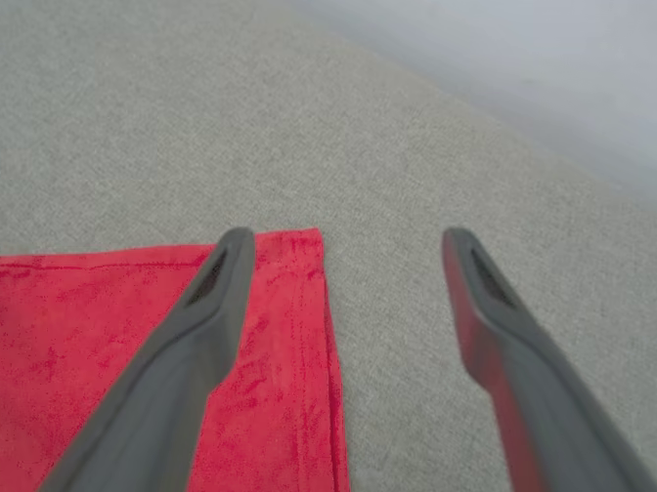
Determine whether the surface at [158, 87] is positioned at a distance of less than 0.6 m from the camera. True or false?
True
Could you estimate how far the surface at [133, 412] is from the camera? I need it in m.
Maybe 0.068 m.
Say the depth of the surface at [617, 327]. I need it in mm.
295 mm from the camera.
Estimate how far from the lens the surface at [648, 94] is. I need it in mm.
442 mm or so.
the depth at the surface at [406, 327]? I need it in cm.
It's roughly 27.7 cm from the lens.
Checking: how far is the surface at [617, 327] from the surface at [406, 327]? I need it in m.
That's roughly 0.138 m.
